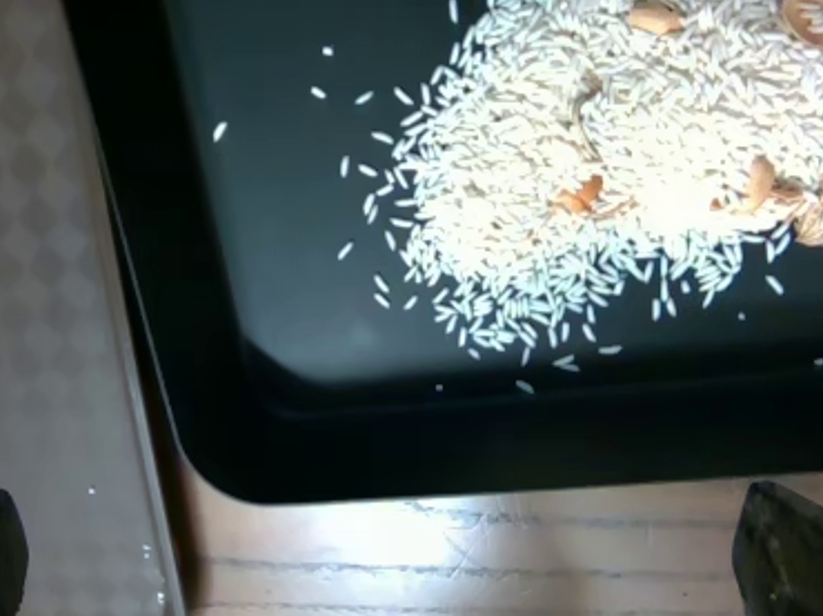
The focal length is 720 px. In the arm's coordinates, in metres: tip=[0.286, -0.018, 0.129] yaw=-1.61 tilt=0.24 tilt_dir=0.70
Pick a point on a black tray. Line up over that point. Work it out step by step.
Black tray: at (334, 403)
Where the gripper would land: (438, 287)
Offset right in the image ≈ -0.034 m
Offset up in the image ≈ -0.043 m
Image right, in the arm's axes = (cos(yaw), sin(yaw)) = (cos(-1.61), sin(-1.61)) = (-0.039, -0.999)
Image up, in the arm's axes = (-sin(yaw), cos(yaw)) = (0.999, -0.039)
Move = offset right · image right + offset up · image up = -0.034 · (-0.039, -0.999) + (-0.043) · (0.999, -0.039) = (-0.042, 0.036) m
New position = tip + move = (0.286, -0.018) + (-0.042, 0.036) = (0.244, 0.018) m
Length of the move = √((-0.042)² + 0.036²) = 0.055 m
Lined up to begin with (within 0.02 m)? 0.055 ≥ 0.02, so no
